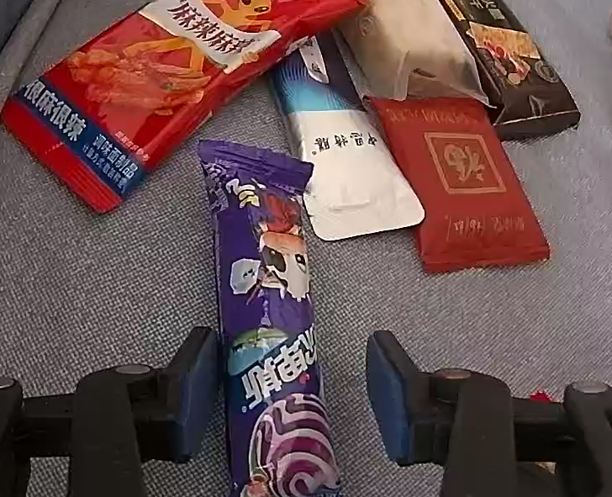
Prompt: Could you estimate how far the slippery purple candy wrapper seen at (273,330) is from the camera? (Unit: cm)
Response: 14.8 cm, roughly.

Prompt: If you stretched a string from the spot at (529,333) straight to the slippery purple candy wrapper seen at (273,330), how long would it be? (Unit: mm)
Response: Around 107 mm.

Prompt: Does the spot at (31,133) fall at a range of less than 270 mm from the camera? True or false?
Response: True

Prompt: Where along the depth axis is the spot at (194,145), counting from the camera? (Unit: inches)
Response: That's 8.2 in.

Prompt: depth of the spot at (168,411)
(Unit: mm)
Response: 96 mm, roughly.

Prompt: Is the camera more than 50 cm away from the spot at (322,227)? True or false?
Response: False

